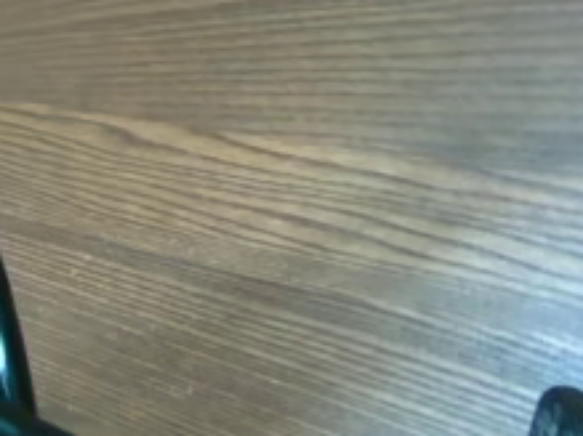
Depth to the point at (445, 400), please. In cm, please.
Approximately 38.8 cm.

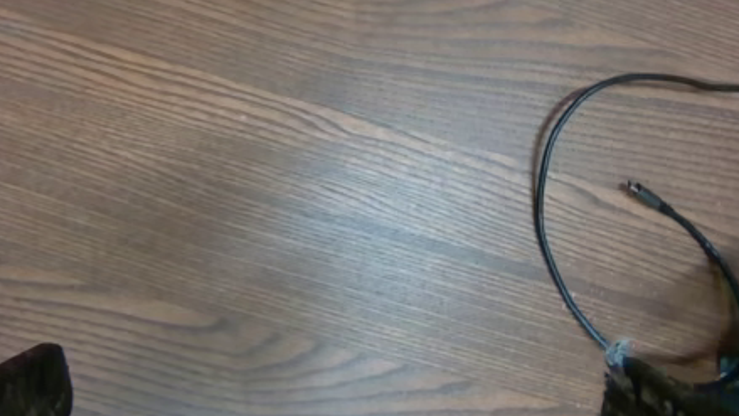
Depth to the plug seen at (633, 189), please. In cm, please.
Approximately 42.3 cm.

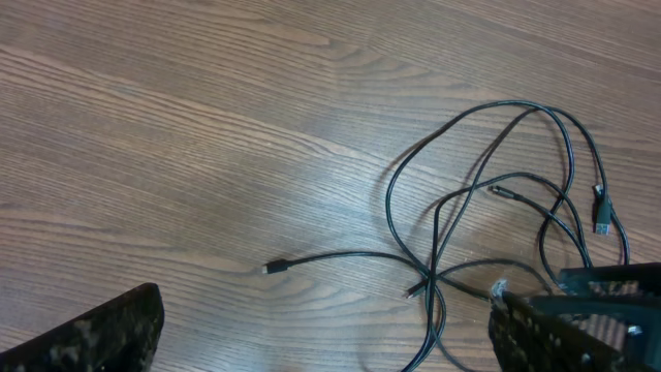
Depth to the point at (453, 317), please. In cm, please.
Approximately 39.6 cm.

